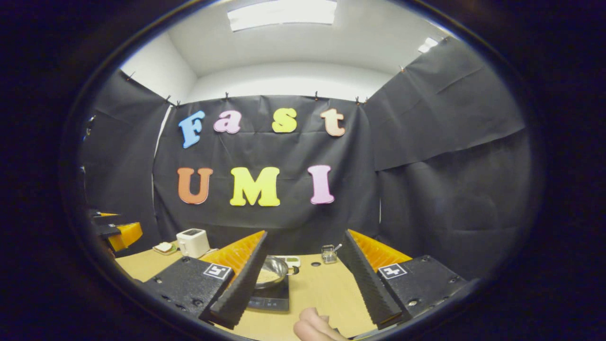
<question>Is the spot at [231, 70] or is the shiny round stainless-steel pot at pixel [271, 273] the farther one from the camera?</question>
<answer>spot at [231, 70]</answer>
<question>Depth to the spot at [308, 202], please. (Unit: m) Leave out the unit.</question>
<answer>1.047</answer>
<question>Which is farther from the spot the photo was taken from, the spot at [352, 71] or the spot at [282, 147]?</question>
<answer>spot at [352, 71]</answer>
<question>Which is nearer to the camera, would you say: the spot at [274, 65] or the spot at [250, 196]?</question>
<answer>spot at [250, 196]</answer>
